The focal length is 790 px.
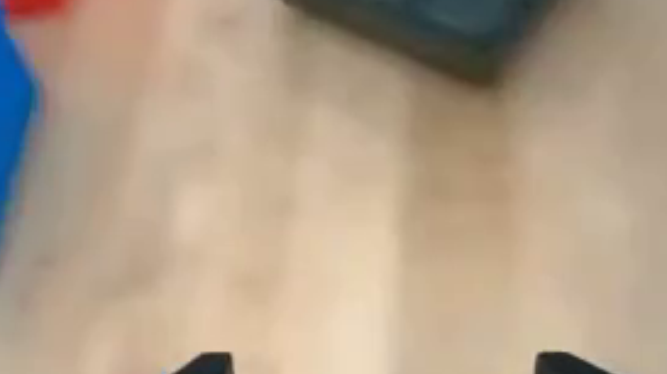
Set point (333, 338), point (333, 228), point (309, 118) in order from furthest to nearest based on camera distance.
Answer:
1. point (309, 118)
2. point (333, 228)
3. point (333, 338)

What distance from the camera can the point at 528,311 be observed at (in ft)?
1.00

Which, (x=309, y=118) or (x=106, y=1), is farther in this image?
(x=106, y=1)

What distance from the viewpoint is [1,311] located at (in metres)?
0.38

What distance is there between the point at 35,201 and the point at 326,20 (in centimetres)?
17.5

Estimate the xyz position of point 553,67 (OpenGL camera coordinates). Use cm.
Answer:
(9.6, 5.2, -35.6)

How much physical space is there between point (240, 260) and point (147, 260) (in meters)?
0.05

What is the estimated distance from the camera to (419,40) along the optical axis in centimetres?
34.9

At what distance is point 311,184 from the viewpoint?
36.2cm

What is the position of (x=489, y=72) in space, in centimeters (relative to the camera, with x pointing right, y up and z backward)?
(6.5, 4.7, -33.8)

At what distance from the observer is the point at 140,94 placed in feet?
1.38

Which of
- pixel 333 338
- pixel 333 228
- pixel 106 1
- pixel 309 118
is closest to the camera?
pixel 333 338

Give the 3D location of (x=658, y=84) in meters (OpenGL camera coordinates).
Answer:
(0.135, 0.042, -0.337)

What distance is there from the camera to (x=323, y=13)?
1.293 ft

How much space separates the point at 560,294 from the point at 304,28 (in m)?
0.19

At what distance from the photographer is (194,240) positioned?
0.36 metres

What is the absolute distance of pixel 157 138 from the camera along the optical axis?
0.40 meters

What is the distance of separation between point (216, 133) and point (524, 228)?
0.520ft

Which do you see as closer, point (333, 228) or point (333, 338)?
point (333, 338)

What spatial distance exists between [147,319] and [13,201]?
0.376ft

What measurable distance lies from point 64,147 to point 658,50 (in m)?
0.29

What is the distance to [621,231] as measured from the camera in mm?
310
